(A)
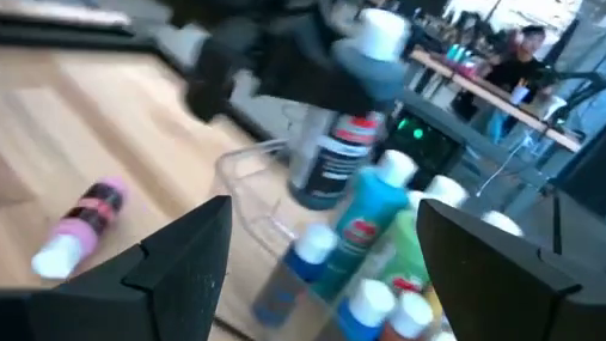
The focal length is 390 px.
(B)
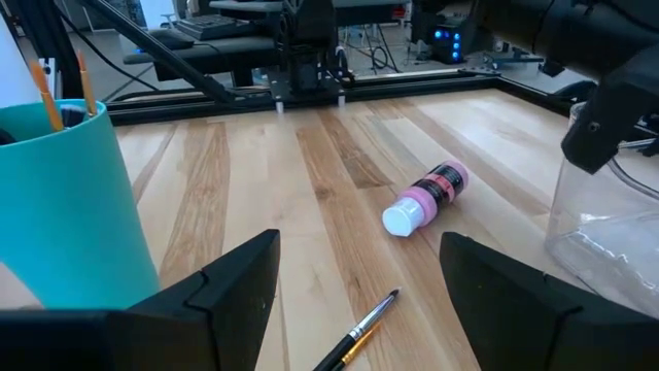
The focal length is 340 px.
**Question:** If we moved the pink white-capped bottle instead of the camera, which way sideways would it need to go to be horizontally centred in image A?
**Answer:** right

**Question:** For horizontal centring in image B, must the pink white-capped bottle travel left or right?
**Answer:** left

